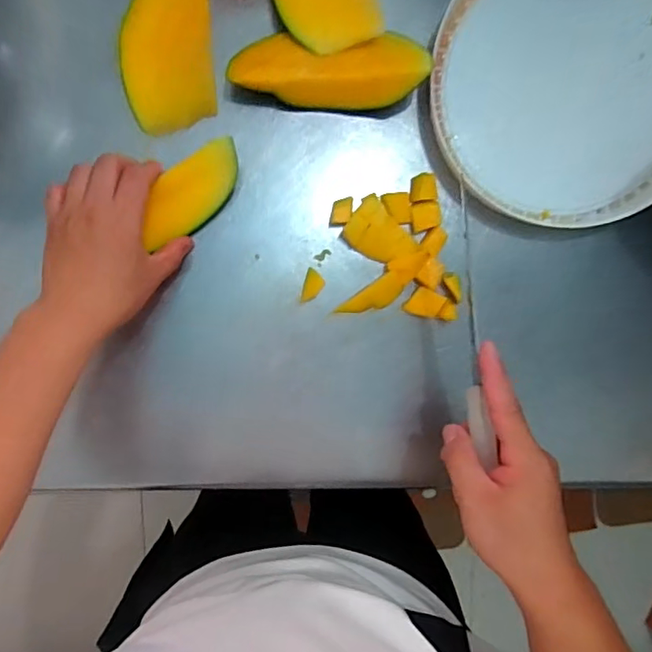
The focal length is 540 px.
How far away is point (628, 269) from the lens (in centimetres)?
45.9

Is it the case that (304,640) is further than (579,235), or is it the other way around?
(579,235)

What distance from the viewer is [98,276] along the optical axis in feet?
1.124

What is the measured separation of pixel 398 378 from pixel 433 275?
88mm

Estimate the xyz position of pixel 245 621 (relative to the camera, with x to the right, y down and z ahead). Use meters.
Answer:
(-0.052, 0.191, 0.324)

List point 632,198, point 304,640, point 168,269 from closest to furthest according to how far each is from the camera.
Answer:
1. point 304,640
2. point 168,269
3. point 632,198

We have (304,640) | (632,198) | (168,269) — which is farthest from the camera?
(632,198)

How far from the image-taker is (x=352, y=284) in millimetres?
441

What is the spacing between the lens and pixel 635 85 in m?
0.447

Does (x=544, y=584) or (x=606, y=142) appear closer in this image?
(x=544, y=584)

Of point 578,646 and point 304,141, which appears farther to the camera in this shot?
point 304,141

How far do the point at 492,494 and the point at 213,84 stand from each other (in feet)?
1.162

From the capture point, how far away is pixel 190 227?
41.6cm

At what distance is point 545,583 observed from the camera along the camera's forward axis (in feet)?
1.053

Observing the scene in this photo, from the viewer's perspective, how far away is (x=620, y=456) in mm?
480

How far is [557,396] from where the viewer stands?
0.474 meters

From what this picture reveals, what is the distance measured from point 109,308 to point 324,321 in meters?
0.176

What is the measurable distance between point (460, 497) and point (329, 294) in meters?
0.184

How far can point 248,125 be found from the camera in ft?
1.417

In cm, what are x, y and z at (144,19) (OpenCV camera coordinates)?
(-13.5, -22.1, 40.3)

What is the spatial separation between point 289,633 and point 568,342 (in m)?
0.320

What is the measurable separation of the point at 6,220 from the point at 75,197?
0.201 metres

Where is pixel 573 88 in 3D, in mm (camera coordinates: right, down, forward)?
(183, -176, 454)
